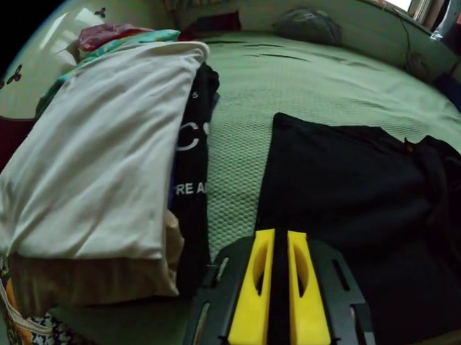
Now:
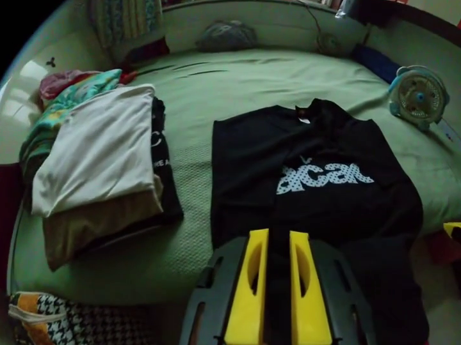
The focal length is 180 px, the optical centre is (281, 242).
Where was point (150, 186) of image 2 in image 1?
[155, 254]
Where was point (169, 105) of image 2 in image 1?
[227, 84]
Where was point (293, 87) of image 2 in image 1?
[391, 106]
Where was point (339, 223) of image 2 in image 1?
[423, 341]
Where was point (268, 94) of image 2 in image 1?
[363, 107]
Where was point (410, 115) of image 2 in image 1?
out of view
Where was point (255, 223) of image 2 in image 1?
hidden
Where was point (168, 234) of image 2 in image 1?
[186, 312]
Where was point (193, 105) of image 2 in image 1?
[260, 92]
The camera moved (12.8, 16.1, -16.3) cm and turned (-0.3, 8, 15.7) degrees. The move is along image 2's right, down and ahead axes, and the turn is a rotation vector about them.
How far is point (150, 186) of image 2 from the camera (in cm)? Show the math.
In image 1: (155, 254)
Lens distortion: too large to triangulate
Estimated depth ≈ 29.7 cm
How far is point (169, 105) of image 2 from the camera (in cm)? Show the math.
In image 1: (227, 84)
Lens distortion: too large to triangulate
Estimated depth ≈ 52.8 cm
